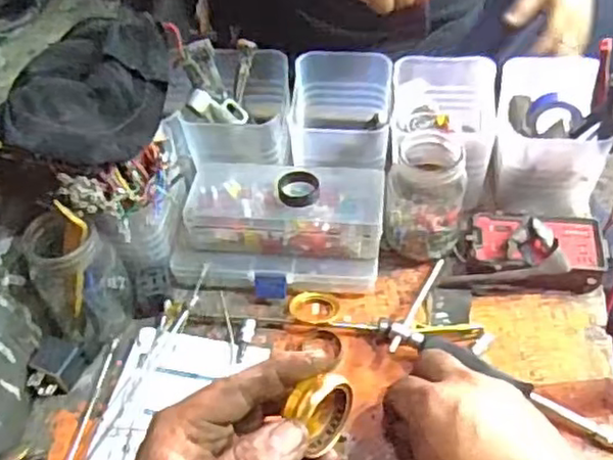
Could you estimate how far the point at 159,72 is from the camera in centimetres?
53.1

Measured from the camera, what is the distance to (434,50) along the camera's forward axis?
863 millimetres

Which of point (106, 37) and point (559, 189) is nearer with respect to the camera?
point (106, 37)

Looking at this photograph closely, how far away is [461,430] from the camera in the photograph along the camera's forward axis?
40.3 cm

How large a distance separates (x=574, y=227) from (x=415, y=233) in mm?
137

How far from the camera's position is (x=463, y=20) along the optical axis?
870mm

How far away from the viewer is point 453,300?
0.559 m

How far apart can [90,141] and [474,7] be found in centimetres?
57.4

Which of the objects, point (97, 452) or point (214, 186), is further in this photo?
point (214, 186)

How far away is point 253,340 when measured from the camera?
1.794 feet

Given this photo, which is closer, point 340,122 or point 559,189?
point 559,189

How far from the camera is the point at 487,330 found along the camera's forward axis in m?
0.546

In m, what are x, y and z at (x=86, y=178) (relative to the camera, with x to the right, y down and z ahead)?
(-0.157, -0.037, 0.496)

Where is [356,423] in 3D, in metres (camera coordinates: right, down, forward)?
(0.036, 0.142, 0.501)

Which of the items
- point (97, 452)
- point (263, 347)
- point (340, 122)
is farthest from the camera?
point (340, 122)

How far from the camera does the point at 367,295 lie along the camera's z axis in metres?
0.568

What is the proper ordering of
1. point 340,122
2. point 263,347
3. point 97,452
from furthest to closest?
point 340,122 > point 263,347 > point 97,452

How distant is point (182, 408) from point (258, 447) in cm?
5.1

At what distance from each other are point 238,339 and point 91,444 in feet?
0.432

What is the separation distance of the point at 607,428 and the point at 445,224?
191 mm

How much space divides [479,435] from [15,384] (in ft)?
1.093

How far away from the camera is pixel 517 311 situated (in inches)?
21.83

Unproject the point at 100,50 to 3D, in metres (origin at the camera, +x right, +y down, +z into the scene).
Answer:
(-0.154, -0.134, 0.522)
